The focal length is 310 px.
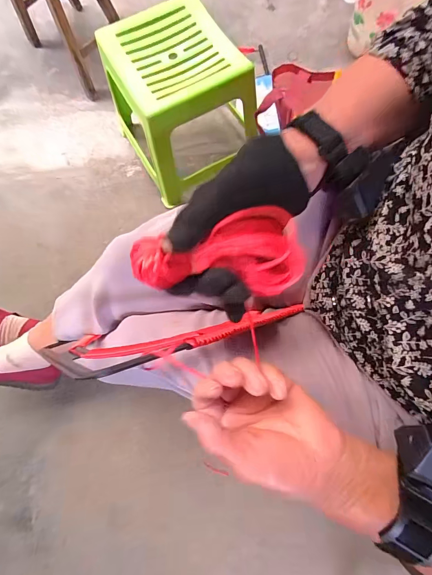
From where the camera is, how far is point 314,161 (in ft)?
0.88

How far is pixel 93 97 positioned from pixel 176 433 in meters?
1.03

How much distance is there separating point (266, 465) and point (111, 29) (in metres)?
0.87

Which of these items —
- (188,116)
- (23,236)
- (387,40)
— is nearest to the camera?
(387,40)

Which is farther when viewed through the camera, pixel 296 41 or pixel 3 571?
pixel 296 41

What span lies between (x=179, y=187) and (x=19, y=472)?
2.632 feet

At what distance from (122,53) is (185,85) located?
0.530ft

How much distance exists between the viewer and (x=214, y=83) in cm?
63.1

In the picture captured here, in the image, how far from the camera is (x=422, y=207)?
0.21 metres

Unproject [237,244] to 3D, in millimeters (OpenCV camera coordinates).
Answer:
(16, -32, 233)

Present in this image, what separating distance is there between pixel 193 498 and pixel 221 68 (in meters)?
1.00

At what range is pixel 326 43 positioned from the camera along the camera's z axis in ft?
3.26

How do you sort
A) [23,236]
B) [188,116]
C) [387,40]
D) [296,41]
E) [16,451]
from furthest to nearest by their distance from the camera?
1. [296,41]
2. [23,236]
3. [16,451]
4. [188,116]
5. [387,40]

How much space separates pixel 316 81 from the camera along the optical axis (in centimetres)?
61.0

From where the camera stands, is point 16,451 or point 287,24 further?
point 287,24

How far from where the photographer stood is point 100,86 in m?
0.96

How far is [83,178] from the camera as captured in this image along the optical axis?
2.970ft

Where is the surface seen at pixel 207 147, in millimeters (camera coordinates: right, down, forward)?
(-24, -416, 922)

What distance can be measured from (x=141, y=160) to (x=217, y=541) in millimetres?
1029

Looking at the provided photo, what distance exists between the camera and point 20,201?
2.943 feet

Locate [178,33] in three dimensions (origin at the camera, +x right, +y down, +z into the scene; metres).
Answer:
(-0.081, -0.556, 0.688)

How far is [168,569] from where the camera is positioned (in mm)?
713

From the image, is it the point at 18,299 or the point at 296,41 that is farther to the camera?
the point at 296,41
